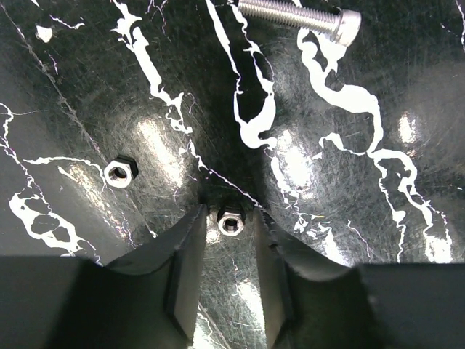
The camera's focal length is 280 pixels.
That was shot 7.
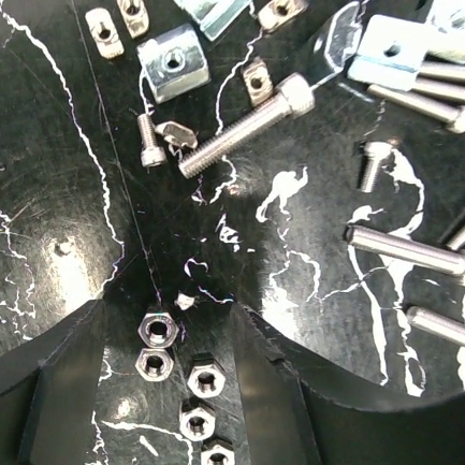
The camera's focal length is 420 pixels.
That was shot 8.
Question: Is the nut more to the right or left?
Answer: left

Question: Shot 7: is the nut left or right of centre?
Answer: left

